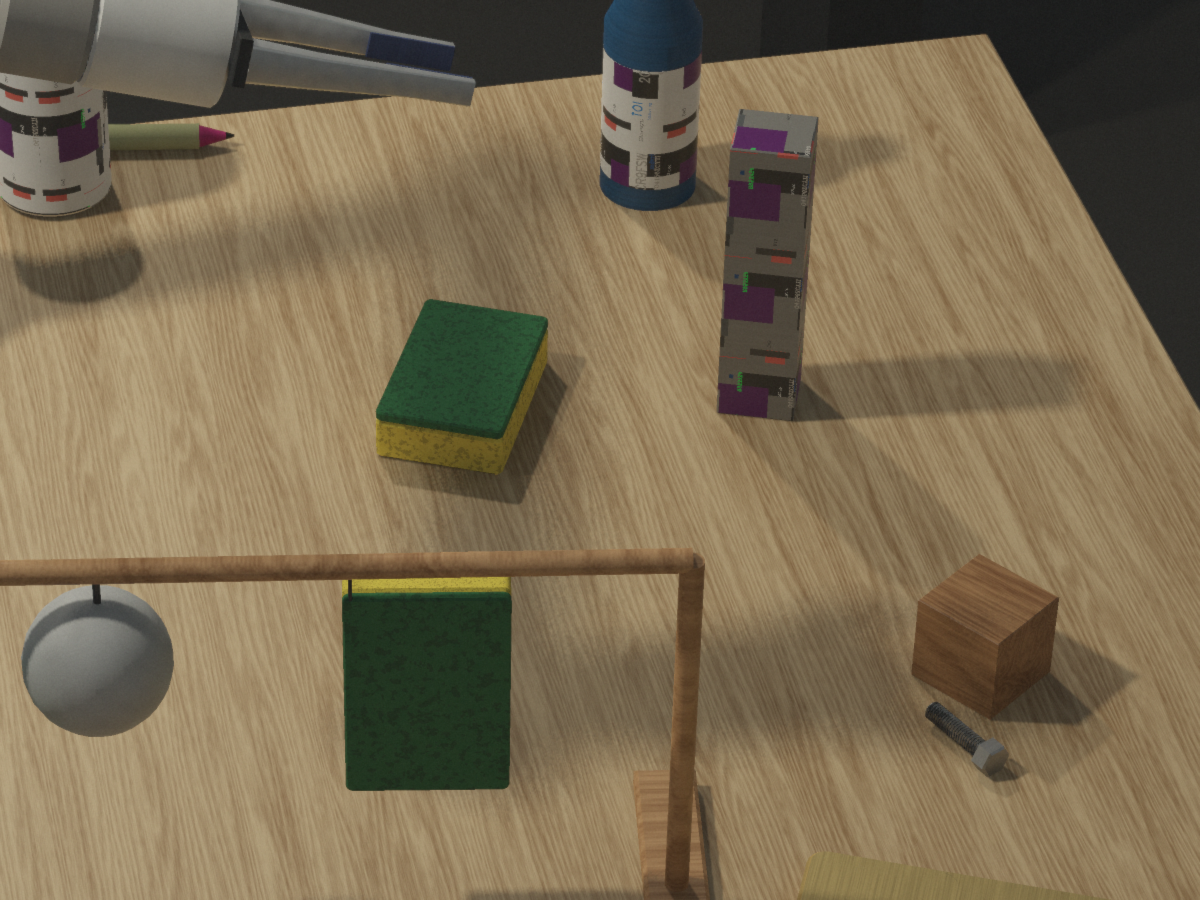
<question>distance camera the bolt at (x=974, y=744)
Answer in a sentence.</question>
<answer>The camera is separated from the bolt at (x=974, y=744) by 1.95 metres.</answer>
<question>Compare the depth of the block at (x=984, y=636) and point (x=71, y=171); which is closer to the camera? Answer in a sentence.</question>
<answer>Of the block at (x=984, y=636) and point (x=71, y=171), the one in front from the camera's view is the block at (x=984, y=636).</answer>
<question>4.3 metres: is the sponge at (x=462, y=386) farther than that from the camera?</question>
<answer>no</answer>
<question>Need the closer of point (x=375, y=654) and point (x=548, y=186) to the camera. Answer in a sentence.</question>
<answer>Of point (x=375, y=654) and point (x=548, y=186), the lower depth value goes to point (x=375, y=654).</answer>
